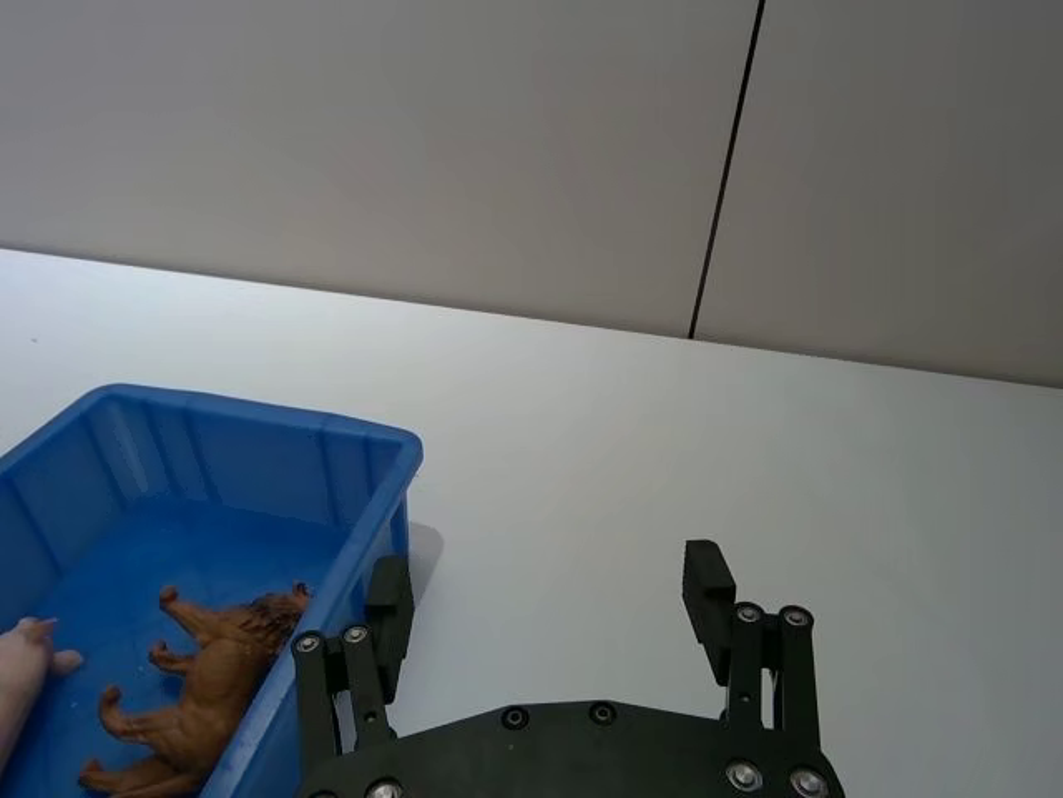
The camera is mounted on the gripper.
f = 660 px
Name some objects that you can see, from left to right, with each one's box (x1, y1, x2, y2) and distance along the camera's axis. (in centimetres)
1. blue plastic bin: [0, 386, 422, 798], 35.5 cm
2. brown lion figurine: [78, 584, 311, 798], 25.6 cm

